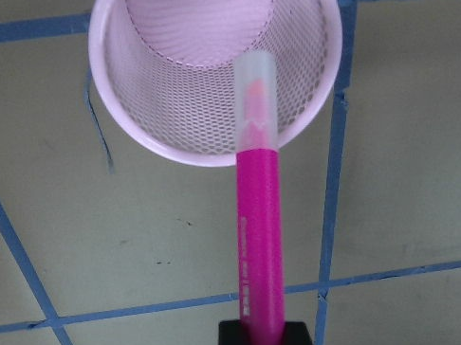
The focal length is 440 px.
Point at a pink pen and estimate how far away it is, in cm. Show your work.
Position in the image: (260, 250)
Opposite edges: (238, 235), (280, 233)
Size in pixels = √((280 − 238)² + (235 − 233)²) = 42 px
True size ≈ 1.4 cm
Distance = focal length × true size / size in pixels = 440 × 1.4 / 42 = 14.7 cm
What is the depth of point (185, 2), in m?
0.230
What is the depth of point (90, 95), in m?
0.263
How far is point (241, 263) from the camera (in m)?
0.149
